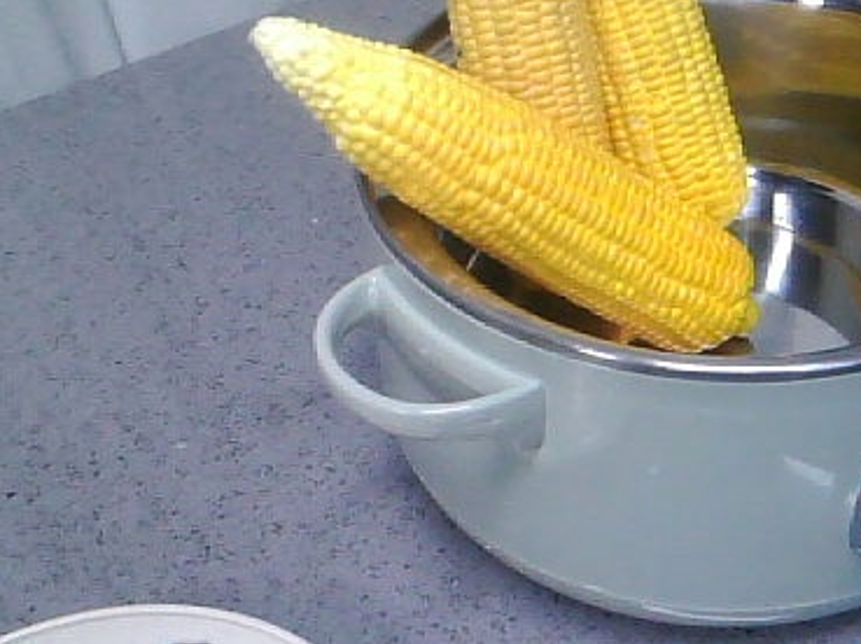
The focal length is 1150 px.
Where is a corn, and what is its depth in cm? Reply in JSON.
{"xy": [467, 155], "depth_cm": 33.3}
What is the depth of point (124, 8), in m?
0.66
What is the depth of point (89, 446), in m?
0.47
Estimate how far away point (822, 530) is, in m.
0.33
